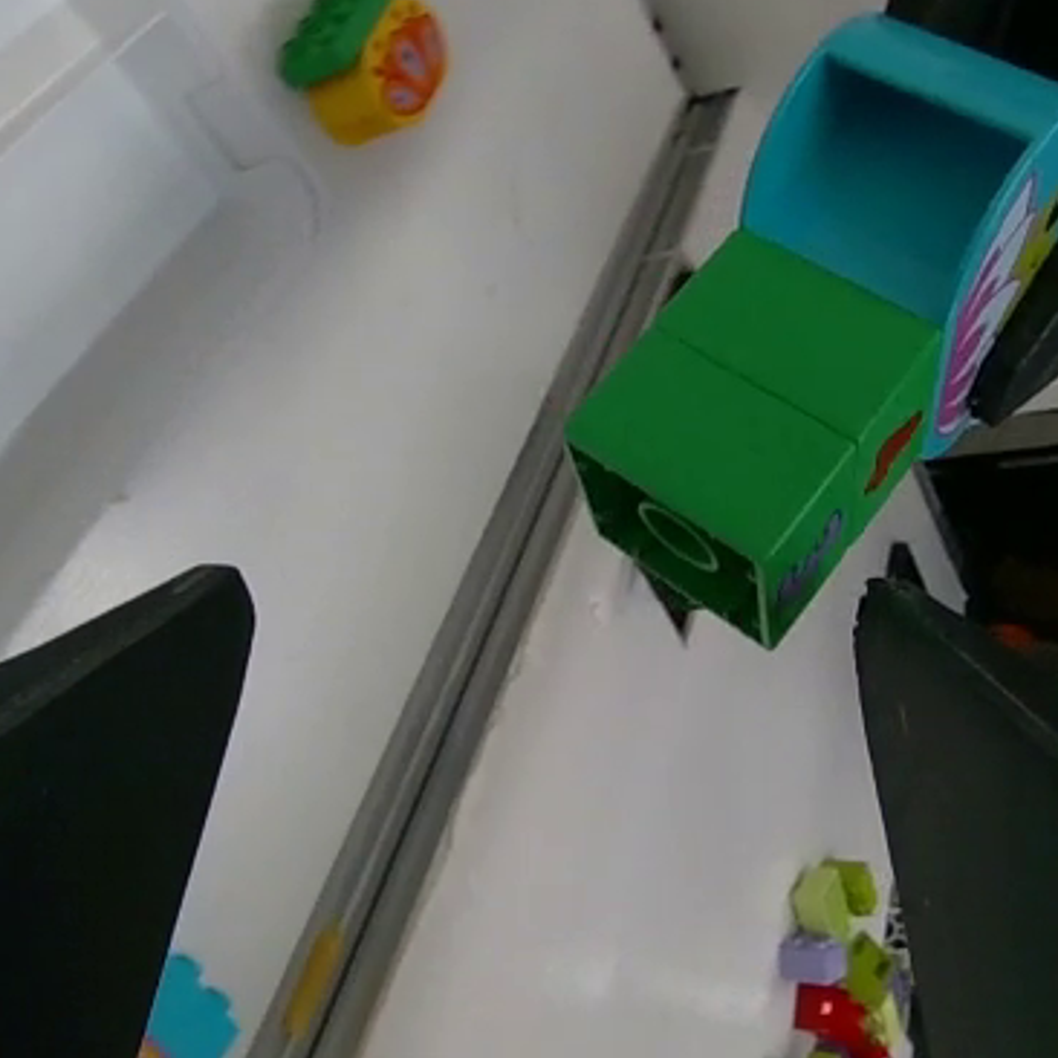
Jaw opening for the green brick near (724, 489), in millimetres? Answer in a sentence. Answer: In reality, the green brick near (724, 489) is 39 mm wide.
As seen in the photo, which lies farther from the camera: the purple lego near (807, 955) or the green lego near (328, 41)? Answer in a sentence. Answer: Seen from the camera, of the purple lego near (807, 955) and the green lego near (328, 41) the further one is the purple lego.
